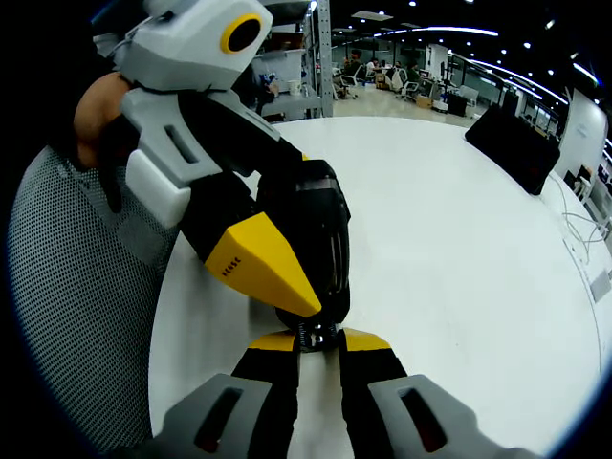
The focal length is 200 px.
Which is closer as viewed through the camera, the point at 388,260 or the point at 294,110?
the point at 388,260

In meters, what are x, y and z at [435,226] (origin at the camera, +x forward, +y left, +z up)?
(0.181, -0.124, 0.009)

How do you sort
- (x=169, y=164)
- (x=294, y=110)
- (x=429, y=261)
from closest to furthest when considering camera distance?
(x=169, y=164) < (x=429, y=261) < (x=294, y=110)

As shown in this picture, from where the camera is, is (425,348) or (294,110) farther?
(294,110)

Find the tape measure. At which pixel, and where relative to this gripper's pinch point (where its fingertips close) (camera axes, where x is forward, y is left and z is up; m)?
[315,225], offset (-0.035, 0.003, 0.066)

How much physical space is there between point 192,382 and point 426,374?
0.536 feet

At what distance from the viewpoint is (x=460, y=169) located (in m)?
0.26

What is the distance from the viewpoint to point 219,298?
14.6 cm

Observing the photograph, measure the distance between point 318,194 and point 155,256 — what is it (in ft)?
0.66

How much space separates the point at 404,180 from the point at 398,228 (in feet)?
0.29

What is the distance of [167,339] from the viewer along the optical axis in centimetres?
11.8

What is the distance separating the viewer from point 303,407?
0.09 metres

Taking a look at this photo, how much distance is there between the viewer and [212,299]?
145 millimetres

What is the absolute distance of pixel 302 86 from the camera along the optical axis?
101.5cm

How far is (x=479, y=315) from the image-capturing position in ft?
0.38

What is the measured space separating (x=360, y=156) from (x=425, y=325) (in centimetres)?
24.0

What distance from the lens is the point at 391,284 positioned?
0.479 feet

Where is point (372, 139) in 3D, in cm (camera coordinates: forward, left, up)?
(32.2, -10.4, 17.0)
